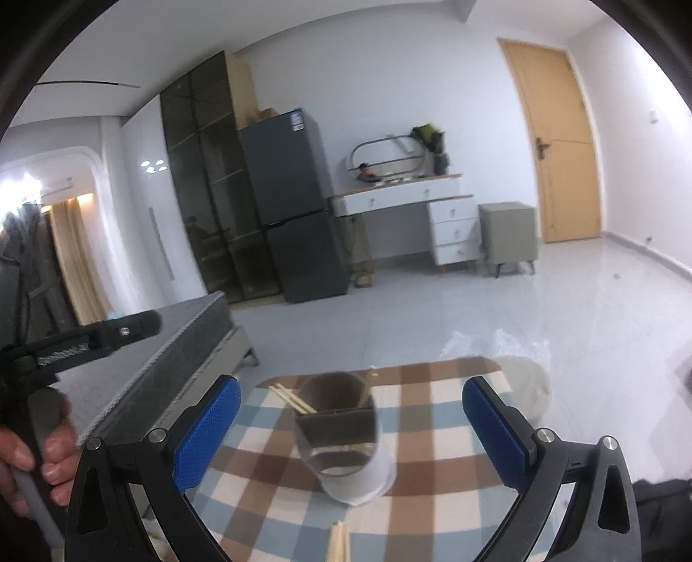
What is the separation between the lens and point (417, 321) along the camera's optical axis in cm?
142.6

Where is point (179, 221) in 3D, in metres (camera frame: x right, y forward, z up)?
(-1.560, 1.953, 0.715)

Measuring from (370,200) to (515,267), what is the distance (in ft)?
3.946

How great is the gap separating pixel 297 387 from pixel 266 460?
0.683 ft

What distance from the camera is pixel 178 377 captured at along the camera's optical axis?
2.680 ft

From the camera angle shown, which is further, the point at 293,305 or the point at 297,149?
the point at 293,305

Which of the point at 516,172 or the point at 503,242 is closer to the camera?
the point at 503,242

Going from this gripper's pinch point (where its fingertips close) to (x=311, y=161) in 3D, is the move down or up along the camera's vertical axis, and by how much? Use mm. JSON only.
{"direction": "up", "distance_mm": 960}

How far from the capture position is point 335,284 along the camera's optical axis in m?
1.974

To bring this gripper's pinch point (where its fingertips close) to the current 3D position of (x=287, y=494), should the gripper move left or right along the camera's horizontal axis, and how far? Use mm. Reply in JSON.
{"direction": "left", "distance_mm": 106}

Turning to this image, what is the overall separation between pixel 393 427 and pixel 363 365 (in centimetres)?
75.9

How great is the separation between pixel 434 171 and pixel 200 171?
1.930 m

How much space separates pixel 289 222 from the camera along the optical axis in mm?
1775

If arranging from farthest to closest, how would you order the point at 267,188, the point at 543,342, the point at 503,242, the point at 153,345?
1. the point at 267,188
2. the point at 503,242
3. the point at 543,342
4. the point at 153,345

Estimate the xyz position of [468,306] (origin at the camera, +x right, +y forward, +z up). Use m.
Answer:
(0.666, 1.441, -0.036)

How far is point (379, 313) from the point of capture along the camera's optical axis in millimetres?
1617

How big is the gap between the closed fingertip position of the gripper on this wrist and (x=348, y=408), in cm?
20.8

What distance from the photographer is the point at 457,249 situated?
5.943 feet

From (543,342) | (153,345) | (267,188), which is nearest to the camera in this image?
(153,345)

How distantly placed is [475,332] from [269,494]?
3.747 feet

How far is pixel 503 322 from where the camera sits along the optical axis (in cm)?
119.6

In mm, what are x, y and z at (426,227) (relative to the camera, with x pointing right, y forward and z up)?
(646, 2226, 646)

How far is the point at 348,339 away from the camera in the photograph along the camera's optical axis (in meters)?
1.425

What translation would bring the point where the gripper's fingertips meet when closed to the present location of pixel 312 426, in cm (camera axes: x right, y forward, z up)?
(-5.4, 18.8, -12.8)

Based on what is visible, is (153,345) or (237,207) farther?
(237,207)

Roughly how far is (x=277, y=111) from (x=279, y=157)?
2.613 ft

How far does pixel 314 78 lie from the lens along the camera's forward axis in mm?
1722
